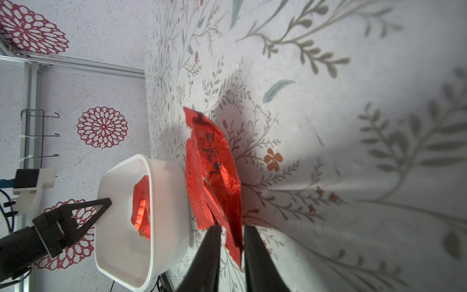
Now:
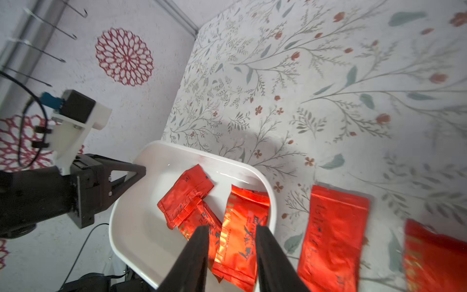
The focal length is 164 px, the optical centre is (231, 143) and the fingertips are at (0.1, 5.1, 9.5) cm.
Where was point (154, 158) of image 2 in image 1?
[114, 187]
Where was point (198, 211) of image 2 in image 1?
[145, 210]
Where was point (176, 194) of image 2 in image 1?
[136, 206]
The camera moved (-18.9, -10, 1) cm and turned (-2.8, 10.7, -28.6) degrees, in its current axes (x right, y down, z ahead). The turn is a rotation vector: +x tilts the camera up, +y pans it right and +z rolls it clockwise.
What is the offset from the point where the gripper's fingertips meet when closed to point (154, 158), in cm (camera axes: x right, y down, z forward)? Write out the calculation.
Same point in image 1: (114, 187)
Lens distortion: small
Corrected for the turn = (114, 187) rotated by (2.8, -10.7, 28.6) degrees = (55, 106)
Disparity in x = 55 - 154 = -99 px
Pixels from centre = 55 - 231 = -176 px
Depth = (focal length × move right - pixels from centre × move ahead) / disparity = (164 × (-18.9) - (-176) × 1) / (-99) = (-3099.6 - (-176)) / (-99) = -2923.6 / (-99) = 29.5 cm
Right of the camera = (x - centre x) × depth / focal length = (154 - 231) × 29.5 / 164 = -13.9 cm
Down from the camera = (y - centre y) × depth / focal length = (158 - 143) × 29.5 / 164 = 2.7 cm
From the fingertips = (right, down, depth) - fingertips = (-13.9, 2.7, 29.5) - (0.1, 5.1, 9.5) = (-14.0, -2.4, 20.0) cm
Between the fingers? no
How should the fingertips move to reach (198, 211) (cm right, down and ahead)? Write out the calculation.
Same point in image 1: (145, 210)
Lens distortion: small
Corrected for the turn = (145, 210) rotated by (2.8, -10.7, 28.6) degrees = (80, 147)
Disparity in x = 80 - 198 = -118 px
Pixels from centre = 80 - 231 = -151 px
Depth = (focal length × move right - pixels from centre × move ahead) / disparity = (164 × (-18.9) - (-151) × 1) / (-118) = (-3099.6 - (-151)) / (-118) = -2948.6 / (-118) = 25.0 cm
Right of the camera ≈ -5.1 cm
Down from the camera ≈ 9.8 cm
From the fingertips = (right, down, depth) - fingertips = (-5.1, 9.8, 25.0) - (0.1, 5.1, 9.5) = (-5.2, 4.7, 15.5) cm
Between the fingers? no
